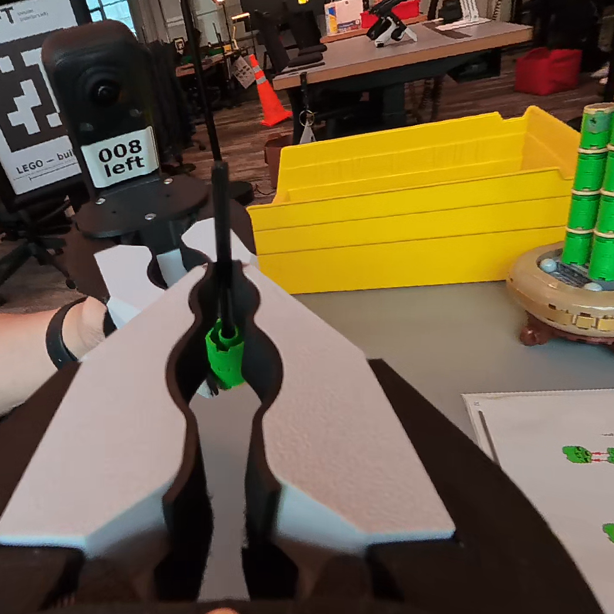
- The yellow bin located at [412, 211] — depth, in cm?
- about 41.7cm
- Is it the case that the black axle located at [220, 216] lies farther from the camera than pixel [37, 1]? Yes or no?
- no
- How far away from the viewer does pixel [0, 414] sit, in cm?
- about 35.9cm
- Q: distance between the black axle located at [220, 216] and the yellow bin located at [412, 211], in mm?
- about 311mm
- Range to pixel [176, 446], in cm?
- about 7.4cm
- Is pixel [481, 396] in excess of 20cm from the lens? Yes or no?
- yes
